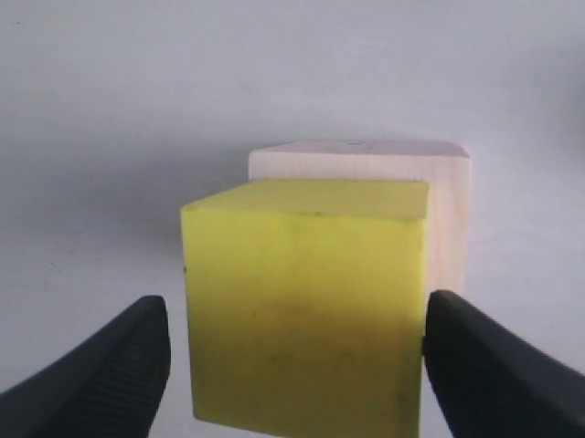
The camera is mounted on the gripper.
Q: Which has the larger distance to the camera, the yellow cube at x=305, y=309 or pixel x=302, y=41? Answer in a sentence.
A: That would be pixel x=302, y=41.
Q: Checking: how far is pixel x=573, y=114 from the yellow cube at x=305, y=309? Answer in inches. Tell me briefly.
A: About 6.7 in.
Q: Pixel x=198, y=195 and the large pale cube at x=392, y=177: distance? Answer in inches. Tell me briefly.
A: ~5.8 in
